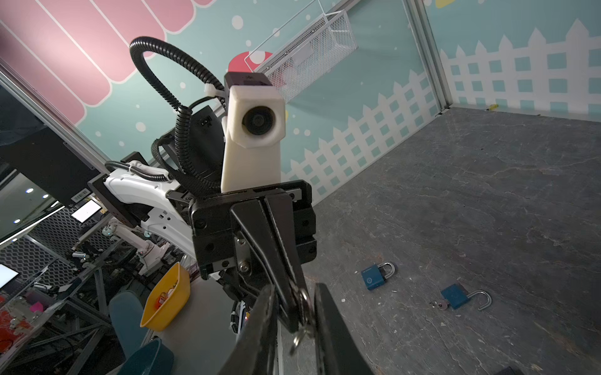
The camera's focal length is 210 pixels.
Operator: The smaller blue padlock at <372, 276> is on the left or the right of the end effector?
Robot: right
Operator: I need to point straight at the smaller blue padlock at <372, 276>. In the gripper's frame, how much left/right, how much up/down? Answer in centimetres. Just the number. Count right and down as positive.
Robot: [15.1, 24.9]
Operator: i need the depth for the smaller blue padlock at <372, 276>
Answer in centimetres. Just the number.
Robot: 40.3
